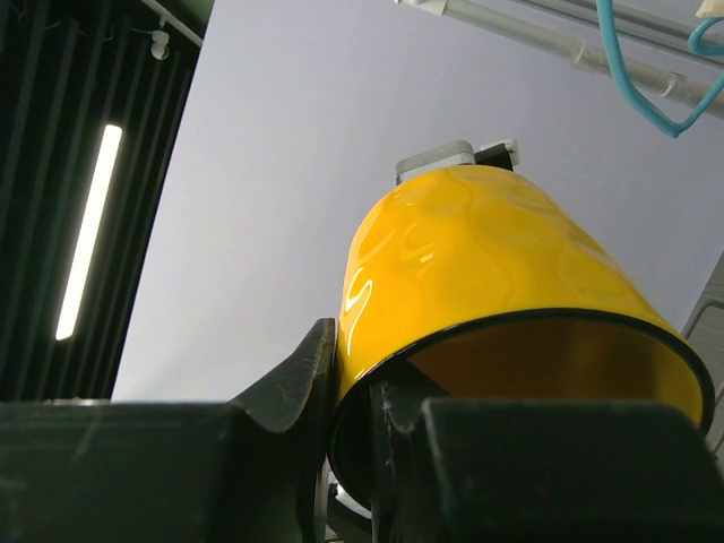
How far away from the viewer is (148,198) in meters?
2.65

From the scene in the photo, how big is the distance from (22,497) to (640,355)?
13.7cm

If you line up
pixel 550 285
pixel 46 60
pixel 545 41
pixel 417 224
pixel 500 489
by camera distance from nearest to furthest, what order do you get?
1. pixel 500 489
2. pixel 550 285
3. pixel 417 224
4. pixel 545 41
5. pixel 46 60

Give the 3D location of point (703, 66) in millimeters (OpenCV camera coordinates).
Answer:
(539, -327, 684)

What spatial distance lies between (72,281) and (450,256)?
8.687 ft

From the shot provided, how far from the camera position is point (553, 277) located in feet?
0.32

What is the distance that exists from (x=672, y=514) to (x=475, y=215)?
0.305 ft

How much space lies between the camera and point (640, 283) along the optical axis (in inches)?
29.70

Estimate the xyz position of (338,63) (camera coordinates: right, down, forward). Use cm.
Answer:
(-2.9, -36.3, 75.5)

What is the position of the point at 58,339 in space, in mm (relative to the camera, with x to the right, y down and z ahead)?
(-1609, 342, 2377)

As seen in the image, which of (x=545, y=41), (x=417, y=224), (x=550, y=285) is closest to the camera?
(x=550, y=285)

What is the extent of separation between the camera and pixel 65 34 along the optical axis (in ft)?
5.87

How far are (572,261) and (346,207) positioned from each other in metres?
0.71

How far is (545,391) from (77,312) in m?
2.83

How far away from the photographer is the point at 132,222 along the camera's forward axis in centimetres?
261.3

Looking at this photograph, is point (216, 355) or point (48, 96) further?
point (48, 96)

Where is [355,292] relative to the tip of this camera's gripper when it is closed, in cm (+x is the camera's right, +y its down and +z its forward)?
(0.2, -1.4, -2.9)

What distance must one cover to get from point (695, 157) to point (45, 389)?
2.96 meters

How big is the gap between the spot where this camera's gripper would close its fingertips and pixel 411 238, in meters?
0.04

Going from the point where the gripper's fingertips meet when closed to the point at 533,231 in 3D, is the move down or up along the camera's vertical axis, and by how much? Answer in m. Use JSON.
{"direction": "up", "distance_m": 0.029}

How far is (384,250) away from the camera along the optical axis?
0.399 feet

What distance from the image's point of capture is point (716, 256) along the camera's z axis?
72.7 cm

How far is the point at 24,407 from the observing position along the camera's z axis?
35mm

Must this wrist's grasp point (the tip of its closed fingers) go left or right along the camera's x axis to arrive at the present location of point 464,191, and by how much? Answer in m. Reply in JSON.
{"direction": "right", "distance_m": 0.033}

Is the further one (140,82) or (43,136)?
(140,82)

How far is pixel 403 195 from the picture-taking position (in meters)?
0.14
